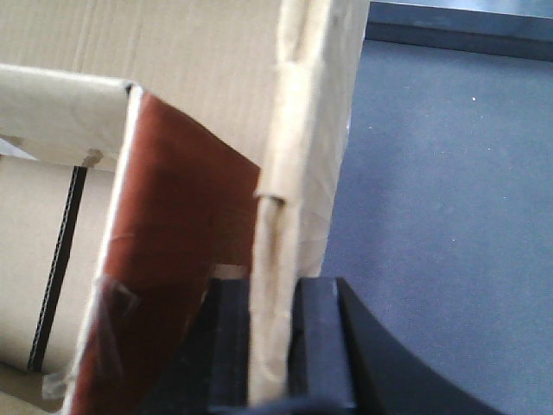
<question>Say the depth of the point at (x=2, y=75).
A) 23.4cm B) 13.1cm C) 42.0cm</question>
<answer>B) 13.1cm</answer>
<question>what's the gap in depth from the point at (x=127, y=237) to the point at (x=385, y=155)
A) 89.8cm B) 58.0cm</question>
<answer>B) 58.0cm</answer>
<question>More than 10cm between the camera and the point at (x=38, y=347)?
A) Yes B) No</question>
<answer>A) Yes</answer>
<question>If I drew a straight line from the point at (x=38, y=347) to the point at (x=301, y=172), how long would it be?
A) 25.2cm B) 7.9cm C) 14.1cm D) 45.1cm</question>
<answer>A) 25.2cm</answer>
<question>Estimate the distance between the camera and the point at (x=514, y=101).
A) 71.8cm B) 42.5cm C) 205.3cm D) 121.4cm</question>
<answer>A) 71.8cm</answer>
<question>Between the point at (x=514, y=101) and the point at (x=2, y=75), what's the distance?
A) 76.9cm B) 119.0cm</question>
<answer>A) 76.9cm</answer>
<question>What's the z-distance of the point at (x=237, y=309) from the camera?
A) 4.8cm B) 2.5cm C) 9.1cm D) 17.4cm</question>
<answer>C) 9.1cm</answer>
<question>does the point at (x=301, y=172) exceed 5cm in distance from the camera
A) No B) Yes</question>
<answer>B) Yes</answer>
